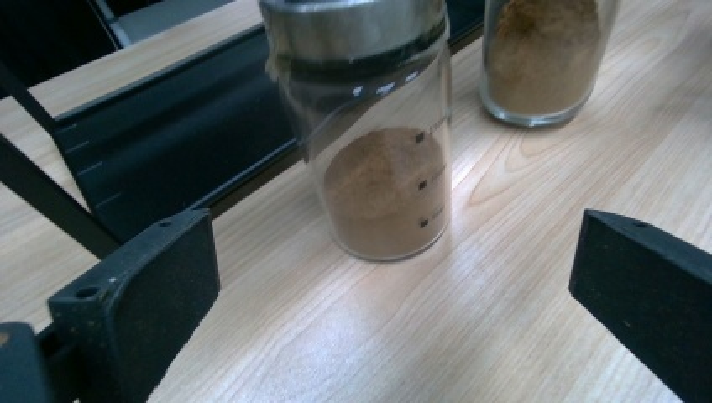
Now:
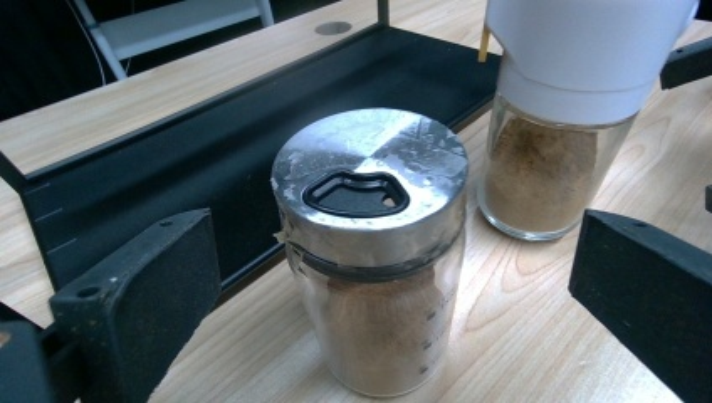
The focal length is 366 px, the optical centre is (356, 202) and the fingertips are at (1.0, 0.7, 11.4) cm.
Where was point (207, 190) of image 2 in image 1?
[219, 115]
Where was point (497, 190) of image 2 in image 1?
[498, 73]
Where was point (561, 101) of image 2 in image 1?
out of view
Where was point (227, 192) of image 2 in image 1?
[238, 114]
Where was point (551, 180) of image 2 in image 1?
[550, 53]
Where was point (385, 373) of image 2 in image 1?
[385, 228]
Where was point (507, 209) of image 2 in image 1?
[509, 91]
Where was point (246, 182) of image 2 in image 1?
[255, 104]
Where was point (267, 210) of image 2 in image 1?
[275, 123]
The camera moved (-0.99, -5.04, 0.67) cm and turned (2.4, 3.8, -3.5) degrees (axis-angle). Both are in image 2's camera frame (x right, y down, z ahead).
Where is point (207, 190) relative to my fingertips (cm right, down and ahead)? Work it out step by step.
Same point in image 1: (219, 115)
Lens distortion: small
Without the rotation = (219, 115) rotated by (-2.4, -3.8, 3.5) degrees = (197, 120)
Parallax in y = 120 − 190 = -70 px
Pixels from centre = 120 − 202 = -82 px
Depth = (focal length × move down − pixels from centre × move ahead) ÷ parallax = (366 × (-5.04) − (-82) × 0.67) ÷ (-70) = (-1844.64 − (-54.94)) ÷ (-70) = -1789.7 ÷ (-70) = 25.6 cm
Right of the camera = (x − centre x) × depth ÷ focal length = (207 − 356) × 25.6 ÷ 366 = -10.4 cm
Down from the camera = (y − centre y) × depth ÷ focal length = (190 − 202) × 25.6 ÷ 366 = -0.8 cm
Offset = (right, down, depth) − fingertips = (-10.4, -0.8, 25.6) − (1.0, 0.7, 11.4) = (-11.4, -1.5, 14.2) cm
Would closing now pinch that exact spot? no
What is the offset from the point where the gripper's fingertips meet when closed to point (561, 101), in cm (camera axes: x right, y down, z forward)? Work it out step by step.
Same point in image 1: out of view, so can't triangulate
Depth ≈ 15.6 cm
Right of the camera = (x − centre x) × depth ÷ focal length = (561 − 356) × 15.6 ÷ 366 = 8.7 cm
Down from the camera = (y − centre y) × depth ÷ focal length = (101 − 202) × 15.6 ÷ 366 = -4.3 cm
Offset = (right, down, depth) − fingertips = (8.7, -4.3, 15.6) − (1.0, 0.7, 11.4) = (7.7, -5.0, 4.2) cm
Would closing now pinch that exact spot? no
